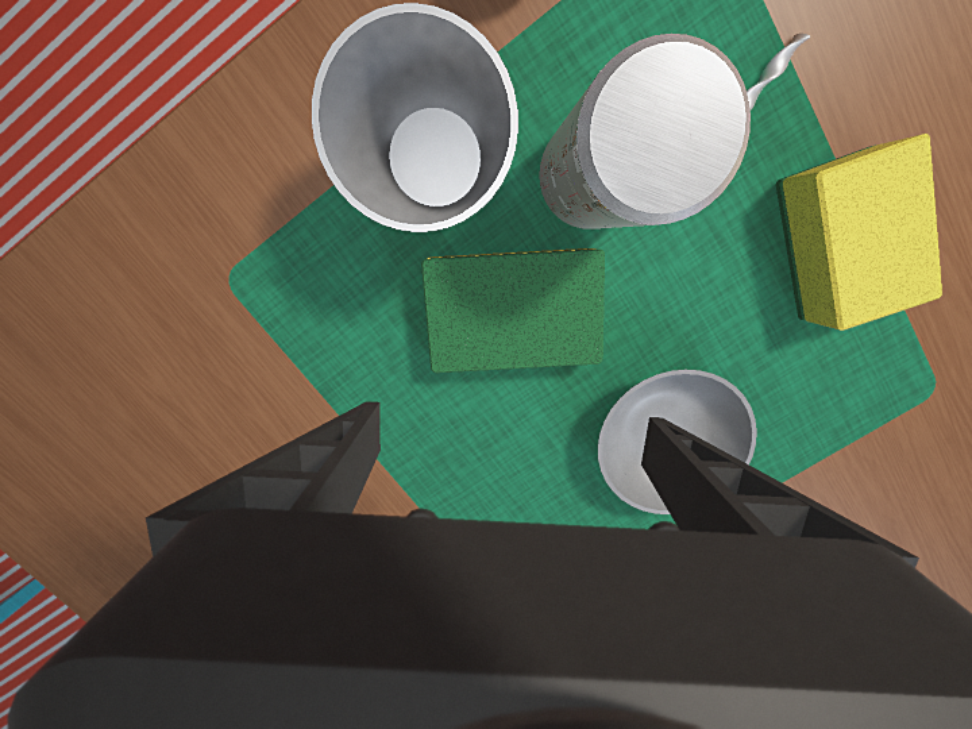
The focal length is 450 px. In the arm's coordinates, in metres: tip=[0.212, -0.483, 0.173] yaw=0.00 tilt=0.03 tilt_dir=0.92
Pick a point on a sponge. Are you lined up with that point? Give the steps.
Sponge: pixel (515, 309)
Going straight down, the gripper lands at: (494, 323)
Error right in the image ≈ 0.012 m
Error up in the image ≈ 0.009 m
Image right, in the arm's axes = (cos(yaw), sin(yaw)) = (cos(0.00), sin(0.00)) = (1.000, 0.000)
Image up, in the arm's axes = (-sin(yaw), cos(yaw)) = (0.000, 1.000)
Move = error right × image right + error up × image up = 0.012 × (1.000, 0.000) + 0.009 × (0.000, 1.000) = (0.012, 0.009) m
Target = tip + move = (0.212, -0.483) + (0.012, 0.009) = (0.224, -0.474) m
Length of the move = √(0.012² + 0.009²) = 0.015 m
Lined up (within 0.02 m)? 0.015 < 0.02, so yes
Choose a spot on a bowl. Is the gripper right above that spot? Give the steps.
Bowl: pixel (683, 407)
Going straight down, the gripper lands at: (494, 323)
Error right in the image ≈ 0.141 m
Error up in the image ≈ -0.057 m
Image right, in the arm's axes = (cos(yaw), sin(yaw)) = (cos(0.00), sin(0.00)) = (1.000, 0.000)
Image up, in the arm's axes = (-sin(yaw), cos(yaw)) = (0.000, 1.000)
Move = error right × image right + error up × image up = 0.141 × (1.000, 0.000) + (-0.057) × (0.000, 1.000) = (0.141, -0.057) m
Target = tip + move = (0.212, -0.483) + (0.141, -0.057) = (0.353, -0.540) m
Length of the move = √(0.141² + (-0.057)²) = 0.152 m
Lined up (within 0.02 m)? 0.152 ≥ 0.02, so no
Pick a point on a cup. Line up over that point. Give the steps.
Cup: pixel (415, 118)
Going straight down, the gripper lands at: (494, 323)
Error right in the image ≈ -0.055 m
Error up in the image ≈ 0.118 m
Image right, in the arm's axes = (cos(yaw), sin(yaw)) = (cos(0.00), sin(0.00)) = (1.000, 0.000)
Image up, in the arm's axes = (-sin(yaw), cos(yaw)) = (0.000, 1.000)
Move = error right × image right + error up × image up = -0.055 × (1.000, 0.000) + 0.118 × (0.000, 1.000) = (-0.055, 0.118) m
Target = tip + move = (0.212, -0.483) + (-0.055, 0.118) = (0.157, -0.365) m
Length of the move = √((-0.055)² + 0.118²) = 0.130 m
Lined up already (within 0.02 m)? 0.130 ≥ 0.02, so no
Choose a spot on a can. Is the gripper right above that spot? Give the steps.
Can: pixel (648, 137)
Going straight down, the gripper lands at: (494, 323)
Error right in the image ≈ 0.048 m
Error up in the image ≈ 0.091 m
Image right, in the arm's axes = (cos(yaw), sin(yaw)) = (cos(0.00), sin(0.00)) = (1.000, 0.000)
Image up, in the arm's axes = (-sin(yaw), cos(yaw)) = (0.000, 1.000)
Move = error right × image right + error up × image up = 0.048 × (1.000, 0.000) + 0.091 × (0.000, 1.000) = (0.048, 0.091) m
Target = tip + move = (0.212, -0.483) + (0.048, 0.091) = (0.260, -0.392) m
Length of the move = √(0.048² + 0.091²) = 0.103 m
Lined up (within 0.02 m)? 0.103 ≥ 0.02, so no
